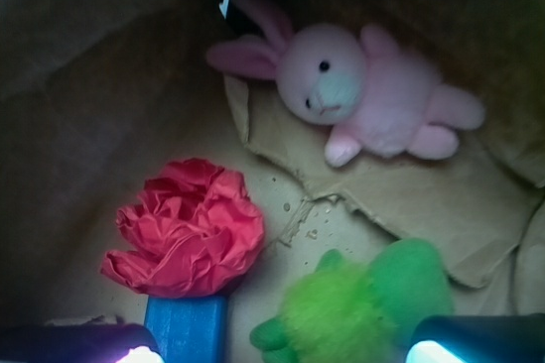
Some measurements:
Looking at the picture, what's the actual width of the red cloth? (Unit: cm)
4.8
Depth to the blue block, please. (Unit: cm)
12.1
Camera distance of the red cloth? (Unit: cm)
9.8
